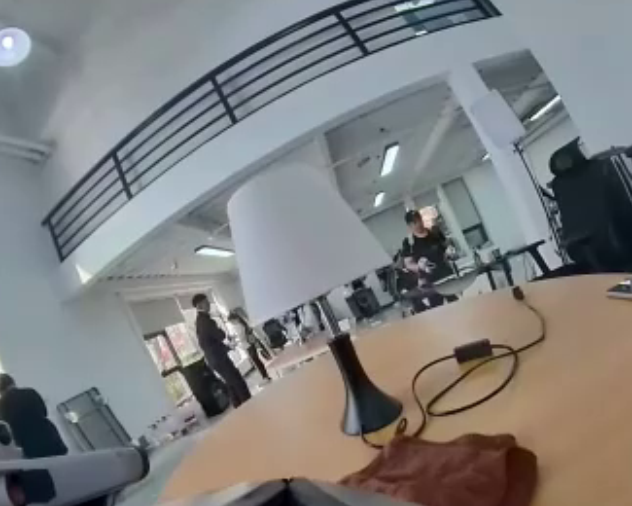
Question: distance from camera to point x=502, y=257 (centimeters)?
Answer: Estimated at 247.3 centimeters.

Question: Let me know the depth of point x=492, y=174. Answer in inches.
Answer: About 233.6 inches.

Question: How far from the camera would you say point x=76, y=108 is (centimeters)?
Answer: Maybe 353.1 centimeters.

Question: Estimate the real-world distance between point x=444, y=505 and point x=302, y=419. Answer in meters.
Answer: It's about 0.381 meters.

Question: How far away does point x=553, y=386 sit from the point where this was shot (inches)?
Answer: 10.5 inches, roughly.

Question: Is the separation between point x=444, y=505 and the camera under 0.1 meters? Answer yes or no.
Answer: No.

